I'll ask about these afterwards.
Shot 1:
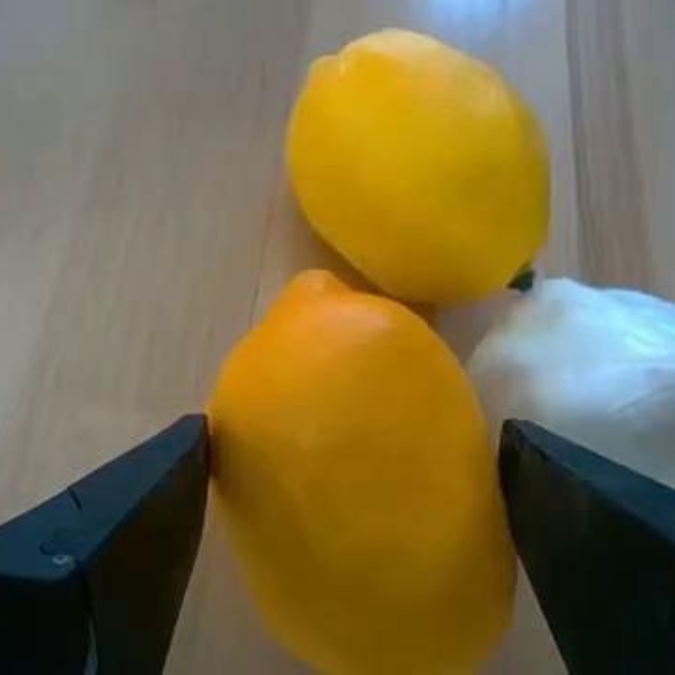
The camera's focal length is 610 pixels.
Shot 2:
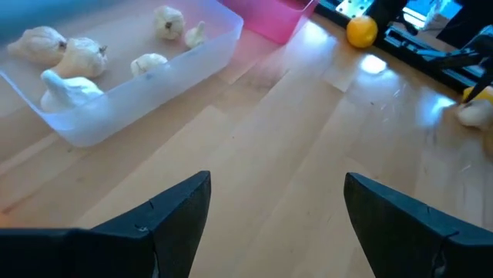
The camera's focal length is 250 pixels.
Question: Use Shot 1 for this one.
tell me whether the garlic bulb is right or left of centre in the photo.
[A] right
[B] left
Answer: [A]

